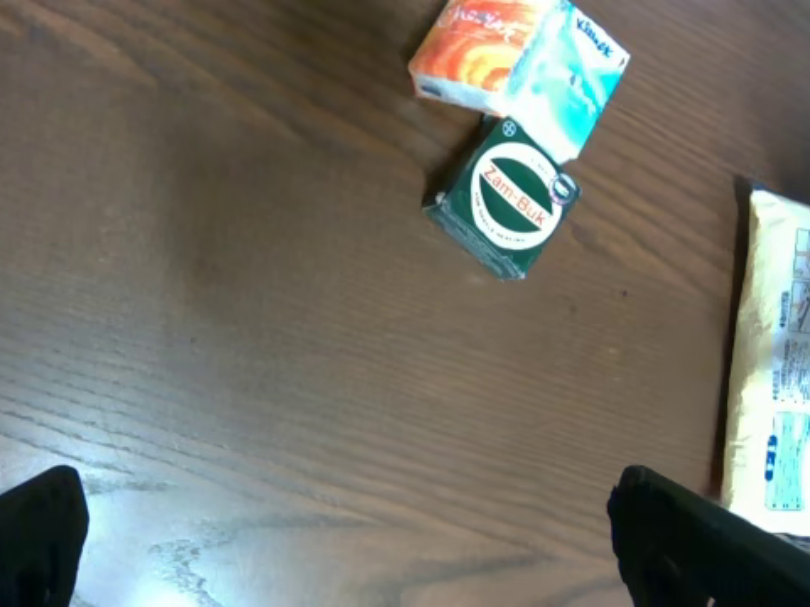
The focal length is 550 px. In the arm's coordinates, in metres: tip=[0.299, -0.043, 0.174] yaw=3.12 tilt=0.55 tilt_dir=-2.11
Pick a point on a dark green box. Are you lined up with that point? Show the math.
Dark green box: at (502, 208)
Spot straight below the gripper: (232, 378)
Offset right in the image ~ 0.134 m
Offset up in the image ~ 0.089 m
Image right, in the arm's axes = (cos(yaw), sin(yaw)) = (cos(3.12), sin(3.12)) = (-1.000, 0.022)
Image up, in the arm's axes = (-sin(yaw), cos(yaw)) = (-0.022, -1.000)
Move = offset right * image right + offset up * image up = 0.134 * (-1.000, 0.022) + 0.089 * (-0.022, -1.000) = (-0.136, -0.086) m
Target = tip + move = (0.299, -0.043) + (-0.136, -0.086) = (0.163, -0.129) m
Distance to move = sqrt((-0.136)**2 + (-0.086)**2) = 0.161 m
Lined up (within 0.02 m)? 0.161 >= 0.02, so no
